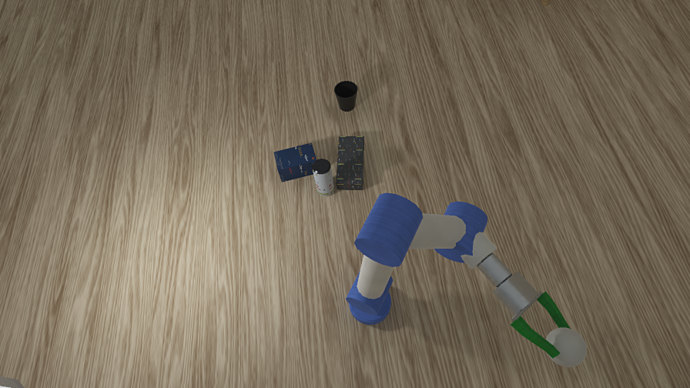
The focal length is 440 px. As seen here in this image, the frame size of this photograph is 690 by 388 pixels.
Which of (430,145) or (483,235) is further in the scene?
(430,145)

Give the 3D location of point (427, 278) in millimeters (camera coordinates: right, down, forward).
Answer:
(224, 230, 1202)

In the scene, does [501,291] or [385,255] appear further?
[501,291]

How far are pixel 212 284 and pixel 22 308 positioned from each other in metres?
0.530

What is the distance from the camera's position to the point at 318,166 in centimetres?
124.3

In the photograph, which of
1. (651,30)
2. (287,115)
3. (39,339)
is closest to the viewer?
(39,339)

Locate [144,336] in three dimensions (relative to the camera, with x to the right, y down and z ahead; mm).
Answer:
(-532, 379, 1165)

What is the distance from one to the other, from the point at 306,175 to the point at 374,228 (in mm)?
719

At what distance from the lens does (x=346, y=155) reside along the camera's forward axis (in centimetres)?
137.2

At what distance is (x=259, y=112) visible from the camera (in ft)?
5.025

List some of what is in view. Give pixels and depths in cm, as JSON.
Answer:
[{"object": "box", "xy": [350, 163], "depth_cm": 135.5}, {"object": "ball", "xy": [567, 346], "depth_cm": 75.5}, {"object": "cup", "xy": [346, 91], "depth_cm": 150.9}]

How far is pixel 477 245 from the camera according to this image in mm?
836

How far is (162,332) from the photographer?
1.169 meters

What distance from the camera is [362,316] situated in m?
1.125

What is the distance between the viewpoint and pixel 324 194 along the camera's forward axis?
4.375 feet

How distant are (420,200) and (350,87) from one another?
46.7 centimetres

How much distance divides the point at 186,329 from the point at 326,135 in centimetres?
72.8

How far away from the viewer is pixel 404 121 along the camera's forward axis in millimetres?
1477
